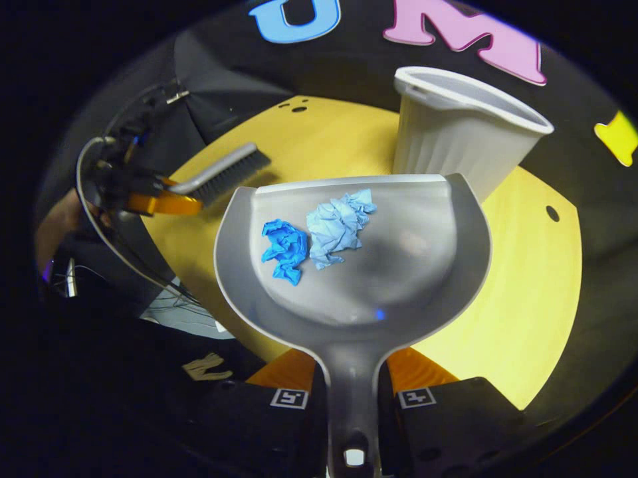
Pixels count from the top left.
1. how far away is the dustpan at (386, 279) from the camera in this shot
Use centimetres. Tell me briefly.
Somewhere near 14.0 cm.
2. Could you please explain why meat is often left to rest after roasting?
Resting lets the juices settle back through the meat, so it stays moister when sliced.
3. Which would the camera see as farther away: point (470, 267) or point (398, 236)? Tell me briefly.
My answer is point (398, 236).
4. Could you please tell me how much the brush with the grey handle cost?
Sorry, the photo can't tell me that.
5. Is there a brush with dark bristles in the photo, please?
Yes, there is.
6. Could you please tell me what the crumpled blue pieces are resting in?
They're in the grey dustpan.
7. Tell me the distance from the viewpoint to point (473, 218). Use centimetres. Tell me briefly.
Depth: 12.0 cm.
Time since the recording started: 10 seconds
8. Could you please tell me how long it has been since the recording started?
10 seconds.
